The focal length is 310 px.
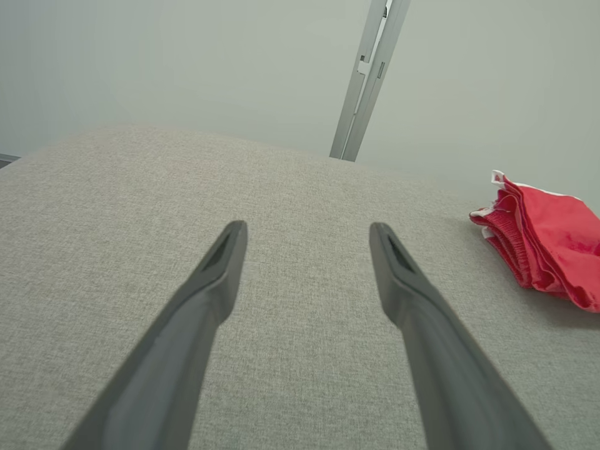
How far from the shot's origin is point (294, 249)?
0.276 meters

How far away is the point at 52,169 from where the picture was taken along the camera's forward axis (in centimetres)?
31.9

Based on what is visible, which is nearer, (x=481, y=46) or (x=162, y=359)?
(x=162, y=359)

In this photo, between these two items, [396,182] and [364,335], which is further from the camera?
[396,182]

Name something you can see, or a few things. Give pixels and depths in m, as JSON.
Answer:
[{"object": "garment", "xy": [561, 250], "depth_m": 0.277}]

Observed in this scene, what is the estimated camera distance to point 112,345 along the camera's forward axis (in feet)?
0.601

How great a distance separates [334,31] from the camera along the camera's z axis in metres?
0.651

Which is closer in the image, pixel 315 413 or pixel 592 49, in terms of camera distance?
pixel 315 413

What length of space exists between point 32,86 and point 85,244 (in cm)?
80.3

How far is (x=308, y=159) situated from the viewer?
0.463 m

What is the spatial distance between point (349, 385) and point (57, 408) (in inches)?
6.49

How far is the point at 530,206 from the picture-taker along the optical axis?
0.303m

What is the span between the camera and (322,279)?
0.256m

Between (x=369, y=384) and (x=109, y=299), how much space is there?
183 mm

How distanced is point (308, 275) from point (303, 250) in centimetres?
3.0

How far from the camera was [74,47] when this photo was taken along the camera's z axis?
68.1 cm

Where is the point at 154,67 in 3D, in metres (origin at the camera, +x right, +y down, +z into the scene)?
(-0.348, -0.378, 0.705)

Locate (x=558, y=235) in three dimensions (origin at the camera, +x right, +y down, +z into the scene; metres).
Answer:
(0.253, 0.010, 0.291)
